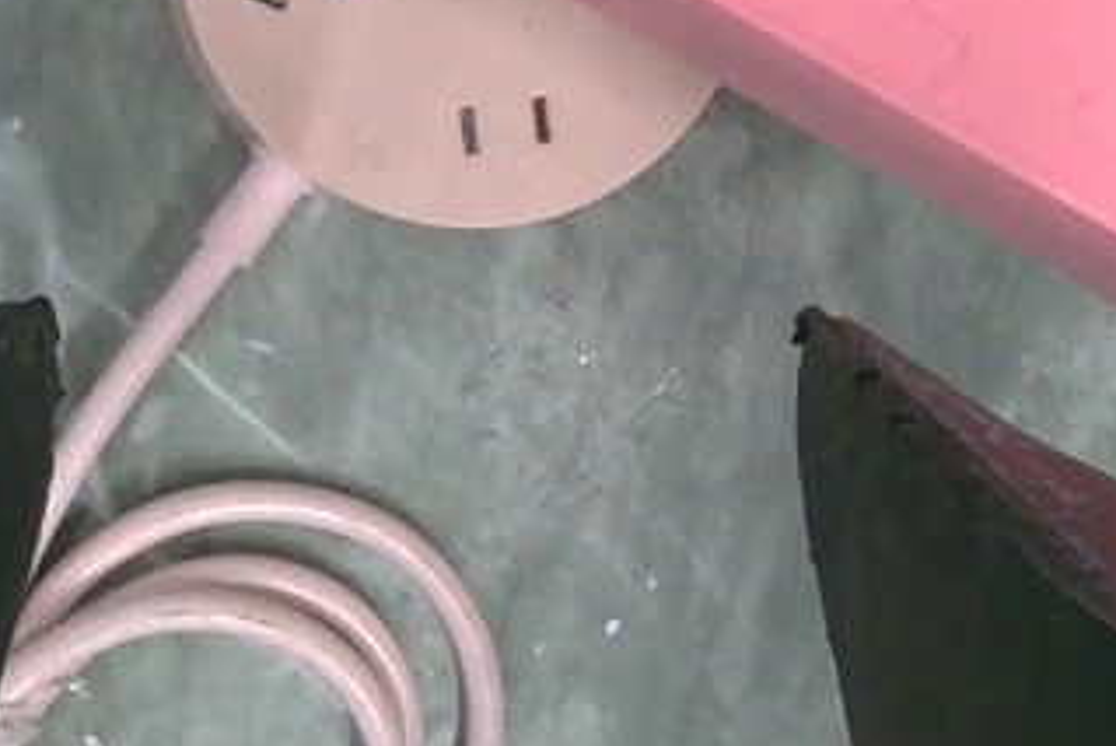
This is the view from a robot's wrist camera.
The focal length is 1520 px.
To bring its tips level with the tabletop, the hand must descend 129mm.
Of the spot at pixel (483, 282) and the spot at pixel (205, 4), the spot at pixel (483, 282) is lower.
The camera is 274mm above the tabletop.
